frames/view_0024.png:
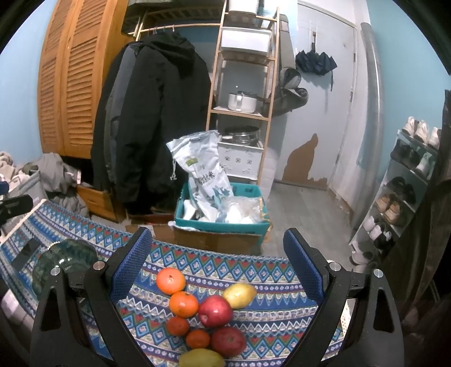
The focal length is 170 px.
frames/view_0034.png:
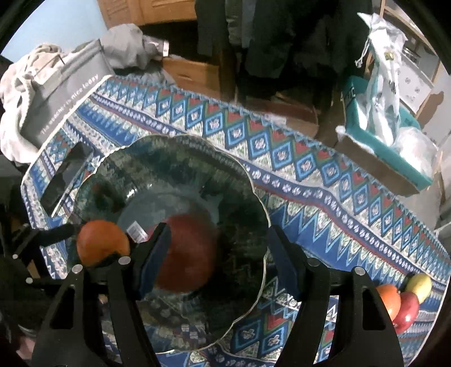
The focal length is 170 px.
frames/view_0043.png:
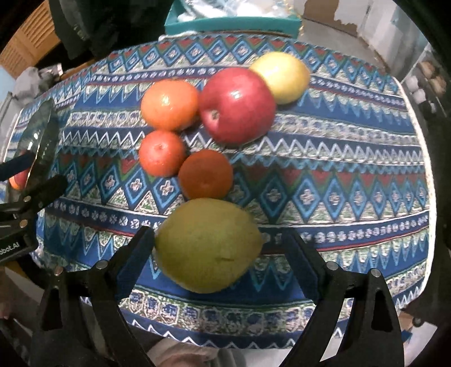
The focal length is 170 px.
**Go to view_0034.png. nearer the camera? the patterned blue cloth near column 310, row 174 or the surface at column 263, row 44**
Pretty sure it's the patterned blue cloth near column 310, row 174.

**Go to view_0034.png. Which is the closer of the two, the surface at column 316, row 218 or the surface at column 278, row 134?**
Looks like the surface at column 316, row 218.

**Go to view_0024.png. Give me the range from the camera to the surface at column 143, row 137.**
Roughly 0.61 meters from the viewpoint.

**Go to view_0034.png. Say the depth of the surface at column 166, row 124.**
That's 0.27 meters.

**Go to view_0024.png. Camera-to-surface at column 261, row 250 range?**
I'd say 0.95 meters.

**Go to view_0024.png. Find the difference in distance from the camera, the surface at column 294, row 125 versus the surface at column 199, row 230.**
0.86 meters behind.

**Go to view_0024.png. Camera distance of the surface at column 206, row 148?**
Roughly 0.70 meters from the viewpoint.

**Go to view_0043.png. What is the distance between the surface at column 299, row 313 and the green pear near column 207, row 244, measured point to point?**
It comes to 0.12 meters.

